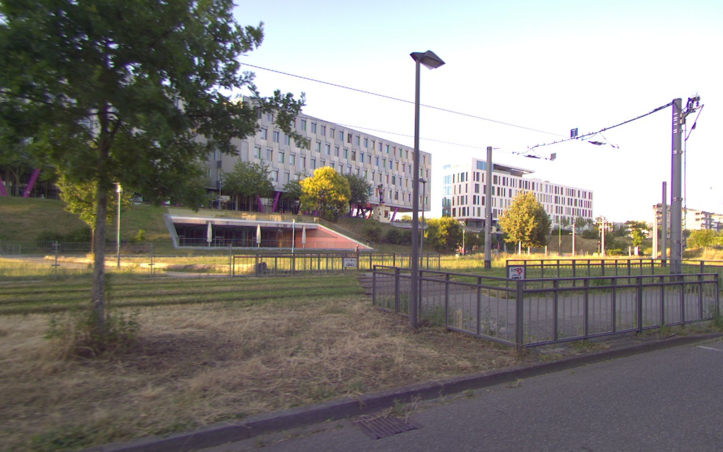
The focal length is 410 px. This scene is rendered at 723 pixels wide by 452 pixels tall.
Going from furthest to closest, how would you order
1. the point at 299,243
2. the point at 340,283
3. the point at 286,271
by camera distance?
the point at 299,243 > the point at 286,271 > the point at 340,283

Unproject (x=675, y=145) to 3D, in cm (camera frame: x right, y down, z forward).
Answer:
(1077, -263, 1398)

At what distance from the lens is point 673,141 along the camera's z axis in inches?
560

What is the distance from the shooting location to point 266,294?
31.3ft

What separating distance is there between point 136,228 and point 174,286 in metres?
44.9

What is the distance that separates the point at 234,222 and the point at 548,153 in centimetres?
4952

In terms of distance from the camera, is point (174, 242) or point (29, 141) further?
point (174, 242)

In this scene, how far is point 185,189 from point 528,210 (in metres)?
60.4

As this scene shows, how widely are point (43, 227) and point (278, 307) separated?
45031 millimetres

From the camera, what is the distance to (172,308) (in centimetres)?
758

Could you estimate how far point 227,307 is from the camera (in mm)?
7888

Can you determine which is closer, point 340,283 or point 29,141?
point 29,141

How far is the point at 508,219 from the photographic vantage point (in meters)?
60.2

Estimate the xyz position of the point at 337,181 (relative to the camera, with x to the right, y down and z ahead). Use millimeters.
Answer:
(-4092, -7161, 70276)

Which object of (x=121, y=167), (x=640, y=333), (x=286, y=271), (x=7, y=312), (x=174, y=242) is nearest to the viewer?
(x=121, y=167)

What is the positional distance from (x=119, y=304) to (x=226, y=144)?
4440 millimetres

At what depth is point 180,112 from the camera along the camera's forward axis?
4.62m

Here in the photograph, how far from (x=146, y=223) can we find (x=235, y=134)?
52533mm

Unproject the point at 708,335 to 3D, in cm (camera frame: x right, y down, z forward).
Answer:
(598, 182, 693)

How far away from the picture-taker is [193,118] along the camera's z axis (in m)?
5.47

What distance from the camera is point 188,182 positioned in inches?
244

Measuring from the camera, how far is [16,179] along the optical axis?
53.2 metres

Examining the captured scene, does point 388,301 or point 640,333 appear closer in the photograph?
point 640,333
